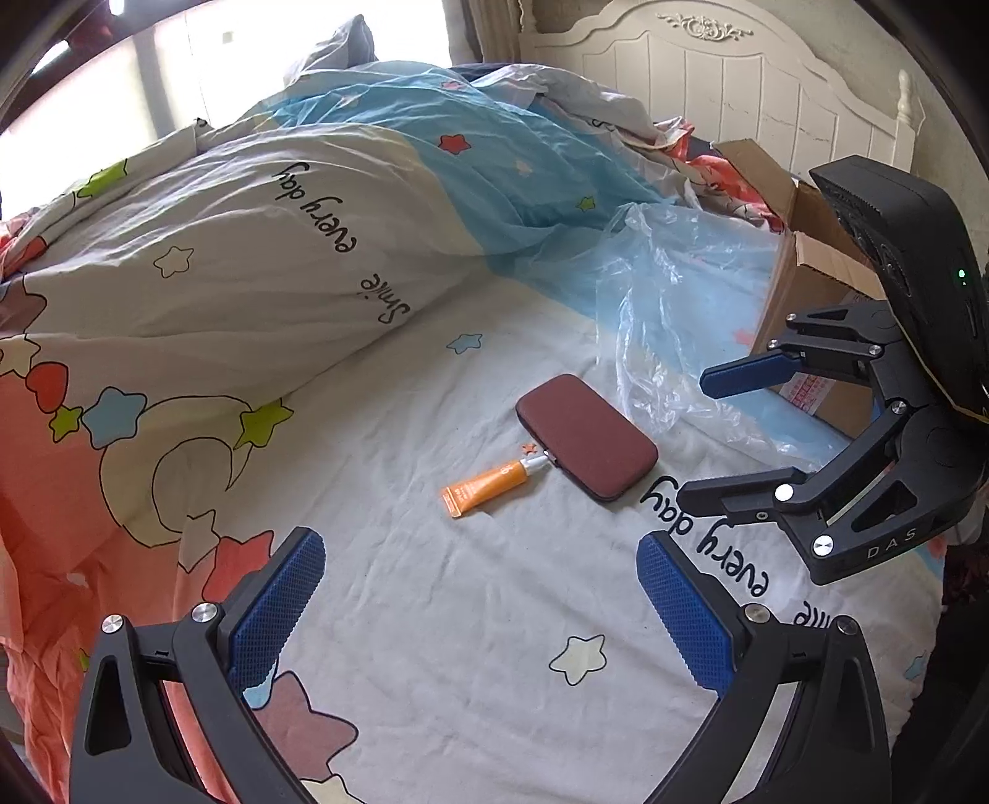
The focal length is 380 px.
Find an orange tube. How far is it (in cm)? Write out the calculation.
Position in the image: (491, 483)
Edge pixels: (446, 506), (548, 455)
Size in pixels = sqrt((548 - 446)^2 + (506 - 455)^2) = 114 px
Physical size: about 7.8 cm
Depth = focal length * physical size / size in pixels = 380 * 7.8 / 114 = 26.0 cm
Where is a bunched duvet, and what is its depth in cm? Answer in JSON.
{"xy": [246, 248], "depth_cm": 24.6}
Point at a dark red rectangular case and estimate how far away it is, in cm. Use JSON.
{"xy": [586, 436], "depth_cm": 26.0}
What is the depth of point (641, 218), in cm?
37.3
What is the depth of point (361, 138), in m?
0.281
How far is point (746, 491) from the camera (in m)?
0.116
